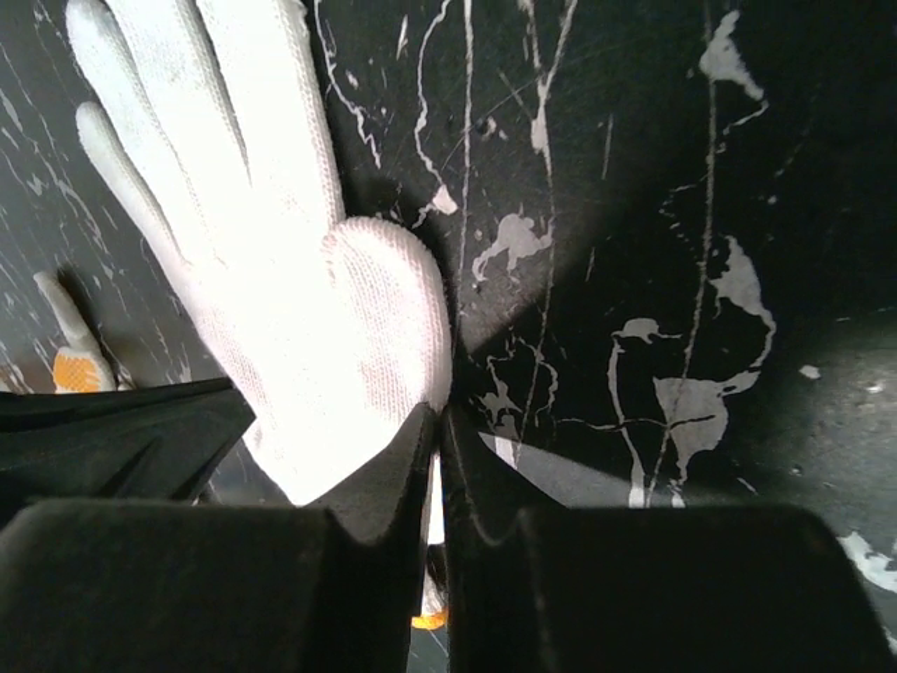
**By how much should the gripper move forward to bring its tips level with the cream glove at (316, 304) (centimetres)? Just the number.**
2.0

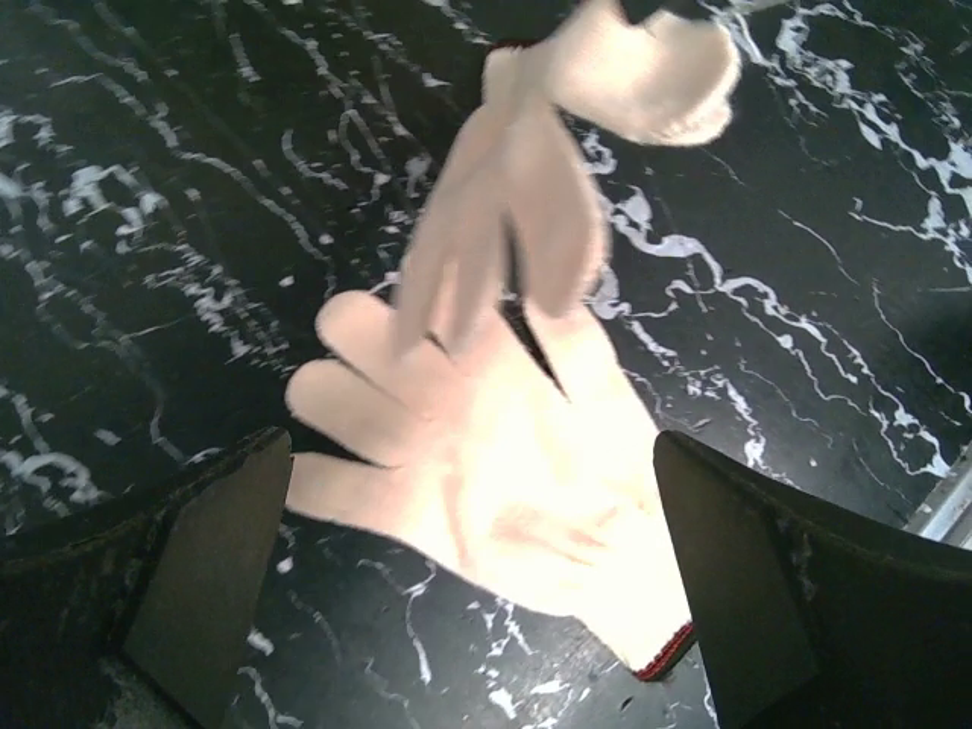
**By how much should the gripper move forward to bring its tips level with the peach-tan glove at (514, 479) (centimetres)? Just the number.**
5.1

